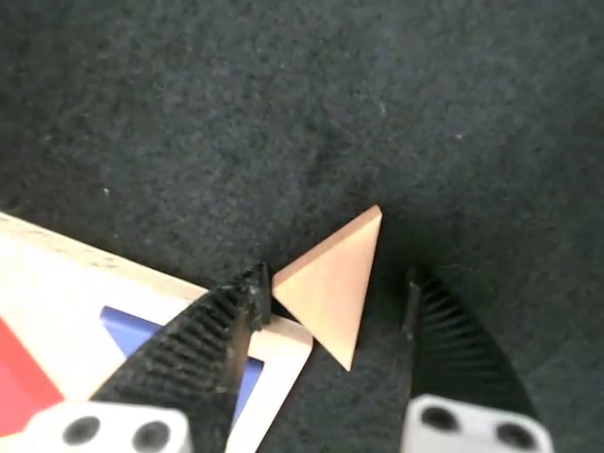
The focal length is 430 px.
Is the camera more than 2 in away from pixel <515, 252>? yes
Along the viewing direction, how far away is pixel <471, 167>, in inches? It's 4.0 in away.
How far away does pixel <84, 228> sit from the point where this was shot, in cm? Approximately 11.3 cm.
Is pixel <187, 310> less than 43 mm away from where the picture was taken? no
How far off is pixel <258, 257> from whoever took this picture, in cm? Approximately 11.4 cm.
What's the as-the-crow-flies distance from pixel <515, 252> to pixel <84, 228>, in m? Just about 0.112 m.
